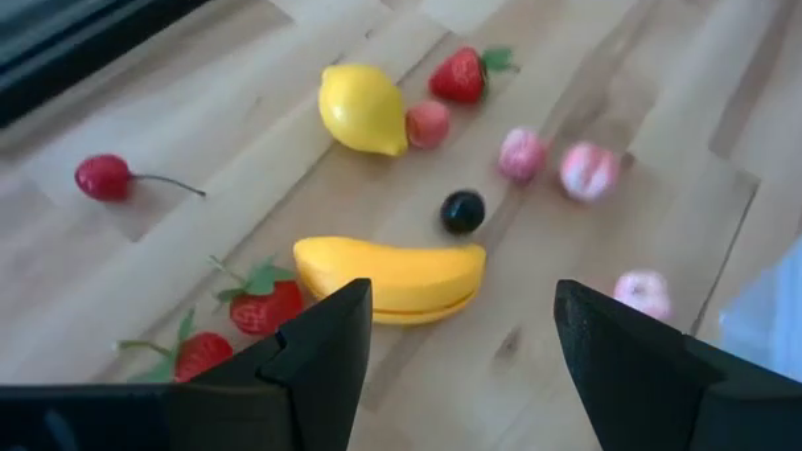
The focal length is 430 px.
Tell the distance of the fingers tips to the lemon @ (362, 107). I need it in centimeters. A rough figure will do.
14
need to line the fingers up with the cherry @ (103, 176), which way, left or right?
left
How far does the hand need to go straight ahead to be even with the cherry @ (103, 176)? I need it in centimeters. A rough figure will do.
10
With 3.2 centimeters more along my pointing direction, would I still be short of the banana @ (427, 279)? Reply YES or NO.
YES.
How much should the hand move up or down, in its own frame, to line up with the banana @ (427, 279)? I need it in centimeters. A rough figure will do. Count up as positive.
-4
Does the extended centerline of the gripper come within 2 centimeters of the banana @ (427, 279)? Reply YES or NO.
NO.
